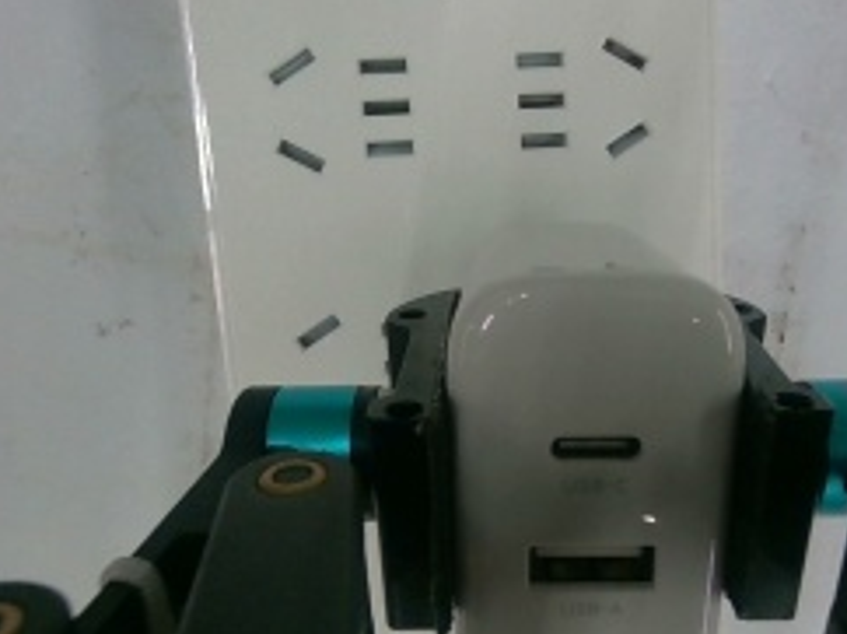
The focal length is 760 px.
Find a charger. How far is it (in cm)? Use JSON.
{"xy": [596, 506], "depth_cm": 8.9}
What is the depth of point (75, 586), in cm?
16.0
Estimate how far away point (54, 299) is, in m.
0.149
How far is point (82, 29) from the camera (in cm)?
14.2
